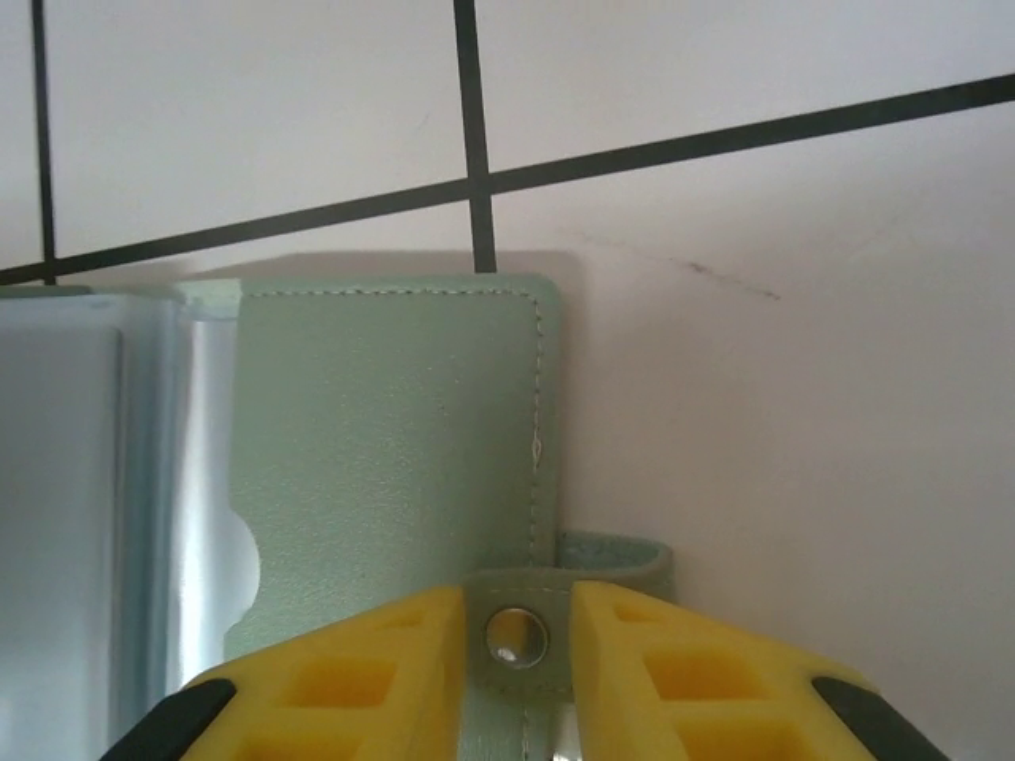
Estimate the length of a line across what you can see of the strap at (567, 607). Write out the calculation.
True size ≈ 2.5 cm
Edge pixels: (567, 533), (567, 698)
Size in the image = 698 − 533 = 165 px
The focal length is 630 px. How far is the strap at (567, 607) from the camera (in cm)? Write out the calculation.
Distance from the camera = focal length × true size / size in the image = 630 × 2.5 / 165 = 9.5 cm
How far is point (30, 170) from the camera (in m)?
0.142
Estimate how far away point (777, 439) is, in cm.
9.8
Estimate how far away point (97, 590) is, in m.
0.121
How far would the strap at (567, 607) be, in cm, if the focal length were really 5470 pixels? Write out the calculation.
Distance from the camera = focal length × true size / size in the image = 5470 × 2.5 / 165 = 82.9 cm
